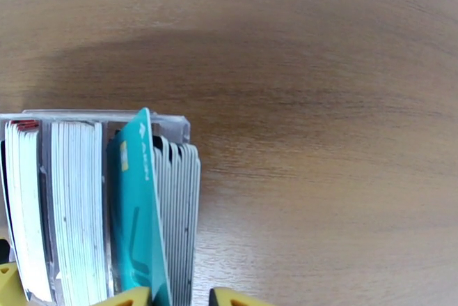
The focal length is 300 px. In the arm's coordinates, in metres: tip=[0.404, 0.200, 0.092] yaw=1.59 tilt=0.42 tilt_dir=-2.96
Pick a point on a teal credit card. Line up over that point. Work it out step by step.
Teal credit card: at (137, 232)
Where the gripper would land: (206, 219)
Gap right in the image ≈ -0.020 m
Gap up in the image ≈ 0.020 m (as if seen from straight overhead; perspective puts the point's pixel below the landing spot)
Image right, in the arm's axes = (cos(yaw), sin(yaw)) = (cos(1.59), sin(1.59)) = (-0.019, 1.000)
Image up, in the arm's axes = (-sin(yaw), cos(yaw)) = (-1.000, -0.019)
Move = gap right · image right + gap up · image up = -0.020 · (-0.019, 1.000) + 0.020 · (-1.000, -0.019) = (-0.020, -0.020) m
Goal = tip + move = (0.404, 0.200) + (-0.020, -0.020) = (0.384, 0.180) m
Distance to move = √((-0.020)² + (-0.020)²) = 0.028 m
Lined up before moving (within 0.02 m)? 0.028 ≥ 0.02, so no
